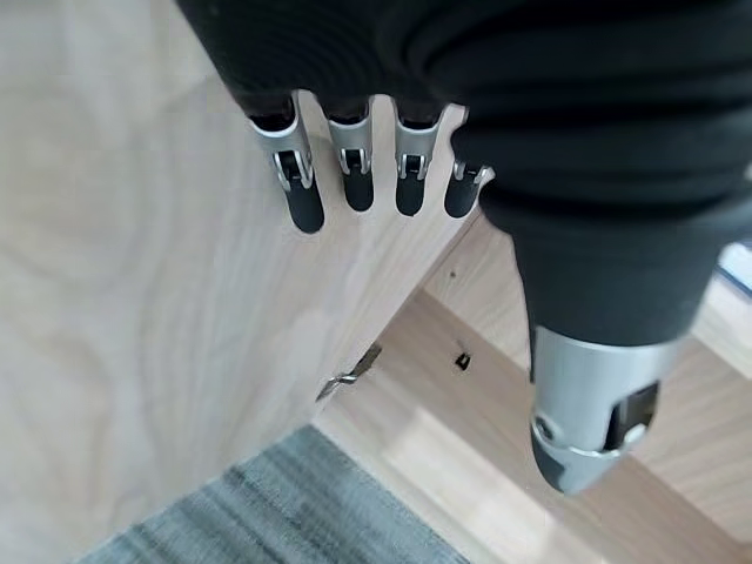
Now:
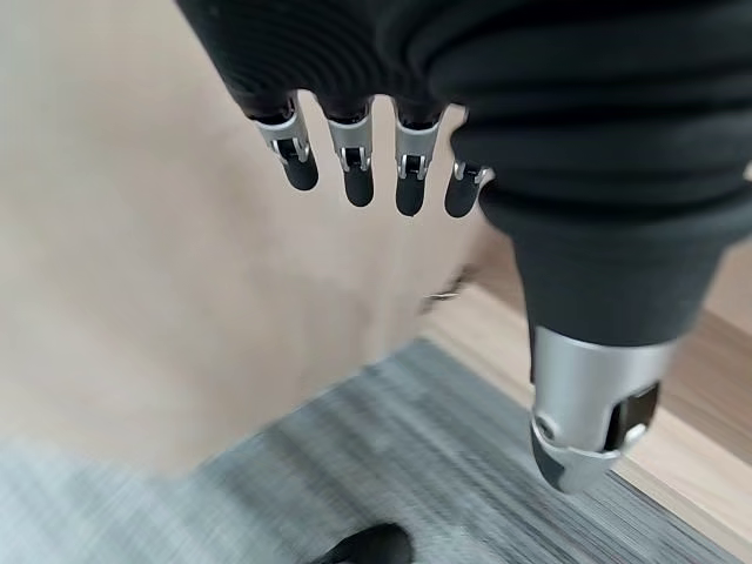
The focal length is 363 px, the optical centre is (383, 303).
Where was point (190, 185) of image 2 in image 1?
out of view
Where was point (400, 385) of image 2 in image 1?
[272, 494]
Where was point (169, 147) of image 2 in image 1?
out of view
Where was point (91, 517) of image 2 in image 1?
out of view
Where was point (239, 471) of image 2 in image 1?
out of view
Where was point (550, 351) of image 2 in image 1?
on the gripper
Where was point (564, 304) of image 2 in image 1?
on the gripper
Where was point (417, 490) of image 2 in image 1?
out of view
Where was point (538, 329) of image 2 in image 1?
on the gripper
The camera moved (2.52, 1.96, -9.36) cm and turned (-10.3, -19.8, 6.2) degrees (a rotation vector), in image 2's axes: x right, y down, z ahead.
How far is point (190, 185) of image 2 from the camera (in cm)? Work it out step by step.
Match in image 1: out of view, so can't triangulate
Depth by eye ≈ 18.9 cm
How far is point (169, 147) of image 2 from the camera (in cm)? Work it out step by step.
Match in image 1: out of view, so can't triangulate
Depth by eye ≈ 17.0 cm
